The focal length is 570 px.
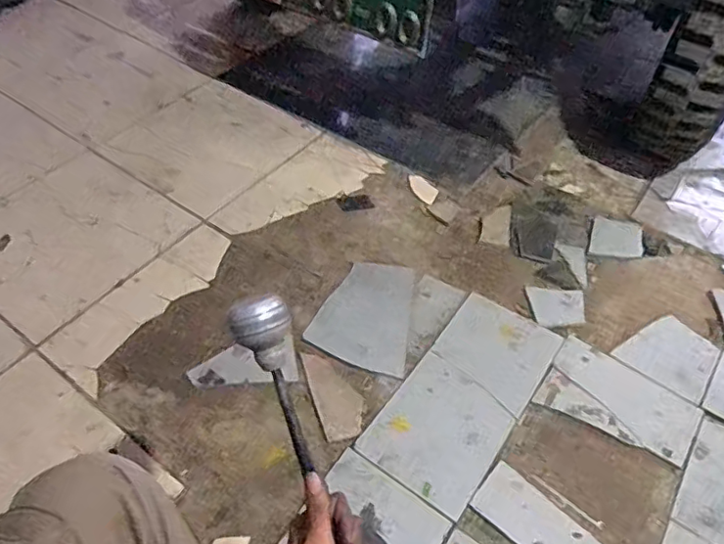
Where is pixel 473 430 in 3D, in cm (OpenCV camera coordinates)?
(17.8, 25.3, 90.5)

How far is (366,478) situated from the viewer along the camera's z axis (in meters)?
0.833

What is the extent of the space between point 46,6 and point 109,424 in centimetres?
123.4

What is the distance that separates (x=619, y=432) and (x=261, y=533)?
22.69 inches

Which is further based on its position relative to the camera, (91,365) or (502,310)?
(502,310)

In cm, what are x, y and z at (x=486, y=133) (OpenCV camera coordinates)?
(30.5, -33.8, 138.1)

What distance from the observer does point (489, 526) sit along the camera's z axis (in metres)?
0.815

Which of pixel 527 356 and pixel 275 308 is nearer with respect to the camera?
pixel 275 308

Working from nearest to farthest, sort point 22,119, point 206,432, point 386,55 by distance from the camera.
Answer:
point 206,432 < point 22,119 < point 386,55

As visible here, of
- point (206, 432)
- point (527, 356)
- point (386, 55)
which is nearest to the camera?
point (206, 432)

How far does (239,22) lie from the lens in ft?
5.025

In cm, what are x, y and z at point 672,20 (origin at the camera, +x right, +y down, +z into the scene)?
(66.0, -53.5, 120.1)

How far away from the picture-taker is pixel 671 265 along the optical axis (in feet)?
3.715

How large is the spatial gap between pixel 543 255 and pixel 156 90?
3.324 feet

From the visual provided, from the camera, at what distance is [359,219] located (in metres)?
1.188

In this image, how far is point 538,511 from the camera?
0.818m

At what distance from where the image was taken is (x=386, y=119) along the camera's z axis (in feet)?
4.647

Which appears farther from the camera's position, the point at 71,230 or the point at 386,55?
the point at 386,55

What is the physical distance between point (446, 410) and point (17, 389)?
2.266 feet

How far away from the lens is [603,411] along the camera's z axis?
0.931 metres

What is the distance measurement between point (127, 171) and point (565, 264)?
956 mm

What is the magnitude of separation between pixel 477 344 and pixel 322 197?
0.468 meters

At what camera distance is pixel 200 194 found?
1.229 metres
